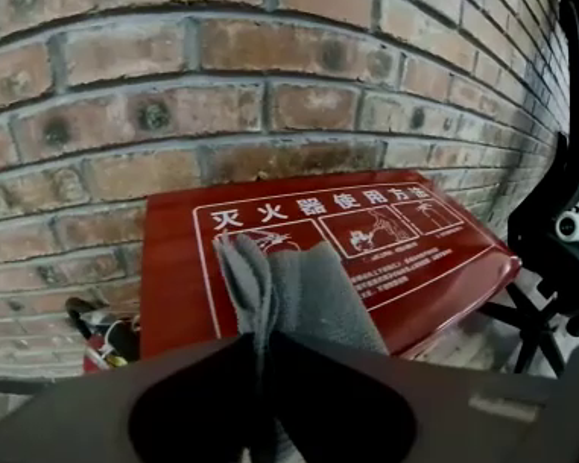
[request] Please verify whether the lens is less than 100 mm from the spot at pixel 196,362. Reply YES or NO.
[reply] YES
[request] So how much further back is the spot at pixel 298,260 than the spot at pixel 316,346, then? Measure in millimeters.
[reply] around 51 mm
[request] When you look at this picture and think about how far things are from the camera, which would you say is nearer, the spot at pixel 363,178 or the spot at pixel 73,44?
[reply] the spot at pixel 73,44
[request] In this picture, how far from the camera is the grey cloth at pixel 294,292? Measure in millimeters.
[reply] around 123 mm
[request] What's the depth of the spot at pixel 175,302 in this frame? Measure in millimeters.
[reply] around 121 mm
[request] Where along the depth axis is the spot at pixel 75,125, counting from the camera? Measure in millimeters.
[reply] around 139 mm
